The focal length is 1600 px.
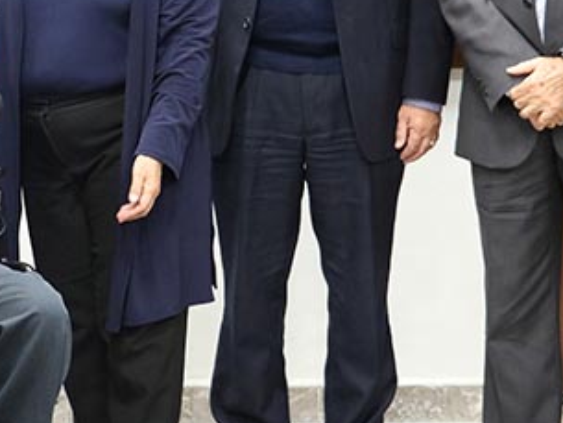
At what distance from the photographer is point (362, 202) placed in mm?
3065

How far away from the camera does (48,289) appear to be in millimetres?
2483

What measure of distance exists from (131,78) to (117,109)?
7 cm

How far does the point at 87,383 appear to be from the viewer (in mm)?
2913

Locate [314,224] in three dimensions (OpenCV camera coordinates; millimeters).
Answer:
(64, 25, 3146)

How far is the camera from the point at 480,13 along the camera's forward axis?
294 centimetres

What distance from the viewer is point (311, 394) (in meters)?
3.79

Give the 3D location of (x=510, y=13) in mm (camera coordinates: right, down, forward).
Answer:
(419, -363, 2961)

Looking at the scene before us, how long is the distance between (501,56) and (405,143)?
26cm

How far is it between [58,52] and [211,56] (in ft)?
1.00

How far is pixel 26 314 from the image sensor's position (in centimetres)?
239

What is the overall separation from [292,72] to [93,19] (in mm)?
465

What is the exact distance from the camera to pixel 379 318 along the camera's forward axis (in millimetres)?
3144

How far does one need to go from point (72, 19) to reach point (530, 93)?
0.83 m

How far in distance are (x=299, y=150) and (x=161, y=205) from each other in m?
0.39

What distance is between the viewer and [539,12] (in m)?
2.95

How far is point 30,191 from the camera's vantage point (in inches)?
112

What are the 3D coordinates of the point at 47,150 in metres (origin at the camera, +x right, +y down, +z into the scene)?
(-0.41, -0.11, 2.80)
